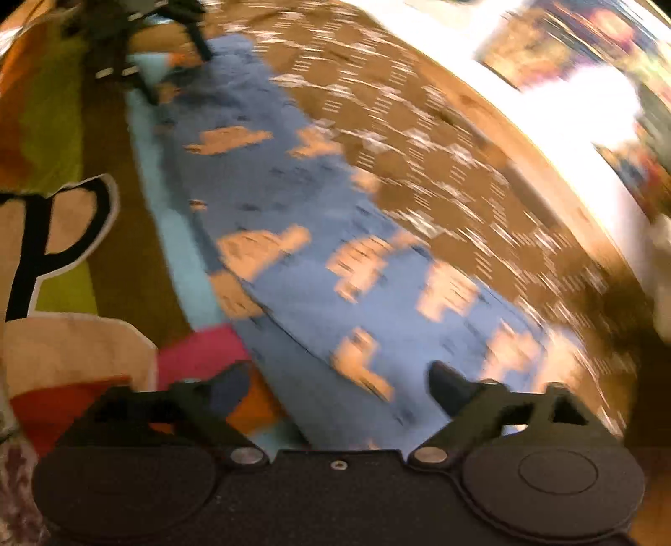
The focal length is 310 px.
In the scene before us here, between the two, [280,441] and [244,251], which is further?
[244,251]

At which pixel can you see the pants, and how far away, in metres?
[318, 234], 0.281 metres

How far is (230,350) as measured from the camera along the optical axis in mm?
195

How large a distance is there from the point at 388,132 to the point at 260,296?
32.6 cm

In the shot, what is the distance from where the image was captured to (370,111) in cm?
41.2

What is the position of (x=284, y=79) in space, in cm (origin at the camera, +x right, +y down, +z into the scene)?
(-8.0, -30.3, 37.6)

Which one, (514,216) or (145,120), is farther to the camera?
(514,216)

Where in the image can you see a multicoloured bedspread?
(63, 234)

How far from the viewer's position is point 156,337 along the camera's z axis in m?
0.178

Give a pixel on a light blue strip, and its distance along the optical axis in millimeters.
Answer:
[167,219], 233 millimeters

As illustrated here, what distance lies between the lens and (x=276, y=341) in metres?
0.209

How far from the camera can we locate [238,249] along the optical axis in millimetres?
242

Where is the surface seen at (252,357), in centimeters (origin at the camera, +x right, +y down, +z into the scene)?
(-5.8, 4.5, 19.7)

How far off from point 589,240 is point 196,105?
1.972 feet

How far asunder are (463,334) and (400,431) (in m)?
0.103

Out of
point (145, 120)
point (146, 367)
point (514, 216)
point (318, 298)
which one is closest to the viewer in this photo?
point (146, 367)

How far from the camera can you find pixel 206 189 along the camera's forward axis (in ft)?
0.876

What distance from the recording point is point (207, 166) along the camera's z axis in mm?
282

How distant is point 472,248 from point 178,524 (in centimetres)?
33.9

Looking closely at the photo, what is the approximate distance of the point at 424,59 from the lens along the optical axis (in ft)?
1.578
